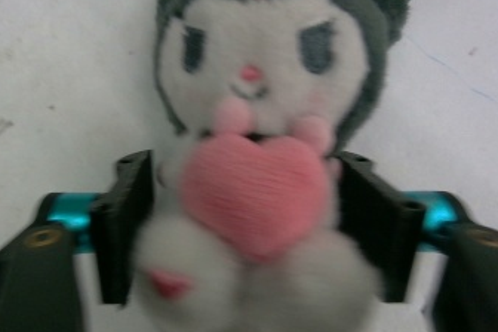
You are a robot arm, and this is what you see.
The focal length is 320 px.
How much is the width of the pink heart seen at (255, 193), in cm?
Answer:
approximately 3 cm
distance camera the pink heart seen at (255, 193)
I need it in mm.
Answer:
approximately 62 mm
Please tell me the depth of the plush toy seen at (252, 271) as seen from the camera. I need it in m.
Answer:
approximately 0.07 m
